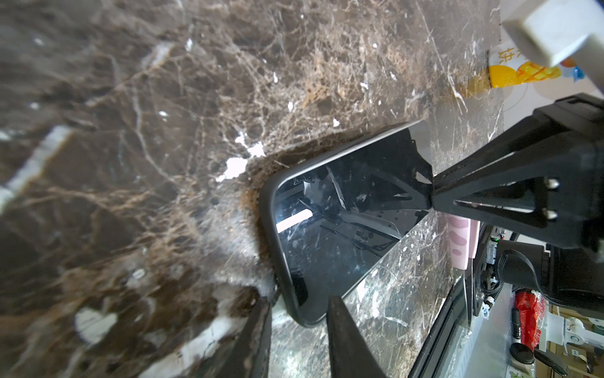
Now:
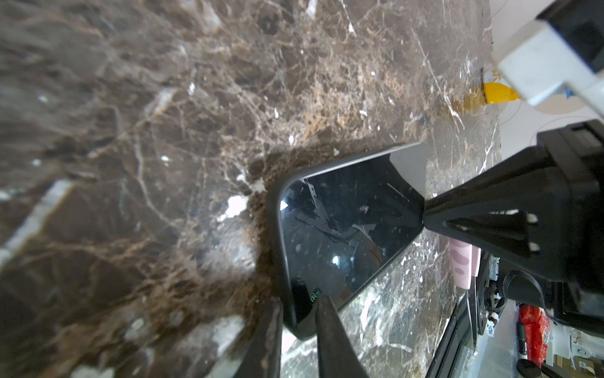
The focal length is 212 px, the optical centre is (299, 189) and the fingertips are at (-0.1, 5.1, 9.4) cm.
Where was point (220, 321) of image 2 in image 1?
[220, 279]
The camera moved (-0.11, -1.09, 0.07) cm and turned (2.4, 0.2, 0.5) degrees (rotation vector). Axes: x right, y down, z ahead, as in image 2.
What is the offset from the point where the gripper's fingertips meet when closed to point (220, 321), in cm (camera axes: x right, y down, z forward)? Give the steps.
Same point in image 1: (220, 279)
Lens distortion: small
With the camera's turn undone = (220, 279) rotated by (-2.4, -0.2, -0.5) degrees = (218, 291)
Shift in y = 291 − 321 = -30 px
Pixels from centre = 291 − 189 = 102 px
Depth = (focal length × move down − pixels from centre × move ahead) / shift = (212 × (-1.09) − 102 × 0.07) / (-30) = (-231.08 − 7.14) / (-30) = -238.22 / (-30) = 7.9 cm
Right of the camera ≈ -2.9 cm
Down from the camera ≈ 4.6 cm
Offset = (right, down, depth) − fingertips = (-2.9, 4.6, 7.9) − (-0.1, 5.1, 9.4) = (-2.8, -0.5, -1.5) cm
Would the fingertips close on that exact spot? maybe
